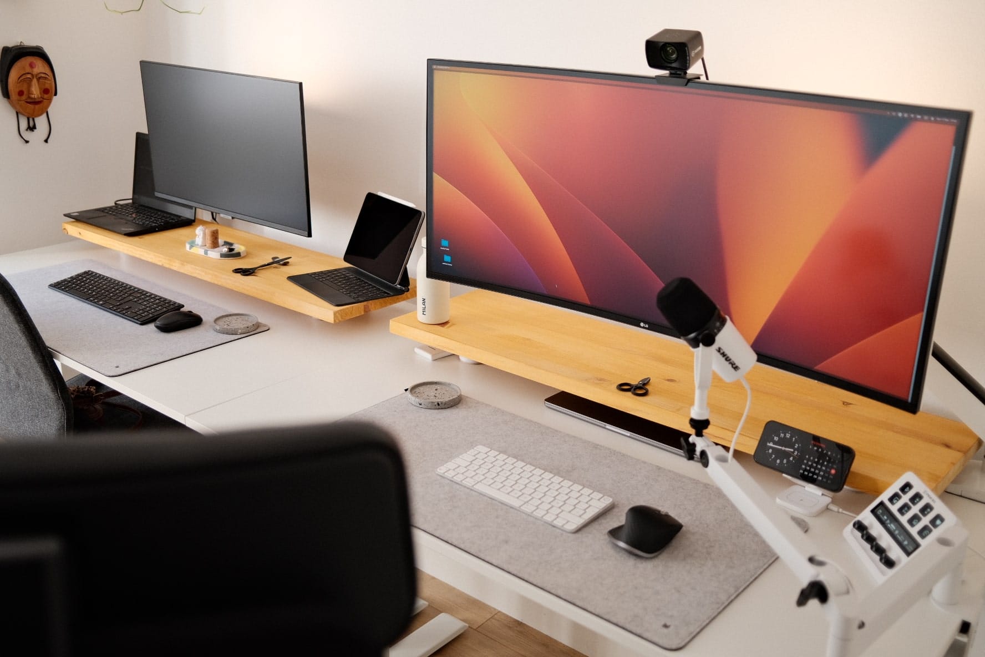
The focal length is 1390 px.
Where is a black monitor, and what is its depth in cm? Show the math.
Location: (702, 210)
Edges: (426, 147), (943, 257)
Size in pixels = sqrt((943 - 426)^2 + (257 - 147)^2) = 529 px
Actual size: about 85.9 cm
Depth = focal length * actual size / size in pixels = 1390 * 85.9 / 529 = 225.7 cm
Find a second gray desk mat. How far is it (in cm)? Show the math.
Location: (584, 551)
Edges: (351, 415), (741, 590)
Size in pixels = sqrt((741 - 351)^2 + (590 - 415)^2) = 427 px
Actual size: about 64.9 cm
Depth = focal length * actual size / size in pixels = 1390 * 64.9 / 427 = 211.3 cm
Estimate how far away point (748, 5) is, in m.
2.477
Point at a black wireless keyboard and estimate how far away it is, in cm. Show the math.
Location: (115, 297)
Edges: (48, 284), (178, 309)
Size in pixels = sqrt((178 - 48)^2 + (309 - 284)^2) = 132 px
Actual size: about 29.3 cm
Depth = focal length * actual size / size in pixels = 1390 * 29.3 / 132 = 308.5 cm
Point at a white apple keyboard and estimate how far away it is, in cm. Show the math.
Location: (526, 489)
Edges: (449, 461), (601, 514)
Size in pixels = sqrt((601 - 449)^2 + (514 - 461)^2) = 161 px
Actual size: about 25.6 cm
Depth = focal length * actual size / size in pixels = 1390 * 25.6 / 161 = 221.0 cm
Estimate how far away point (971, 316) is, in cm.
233.7
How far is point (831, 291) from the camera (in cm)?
217.2
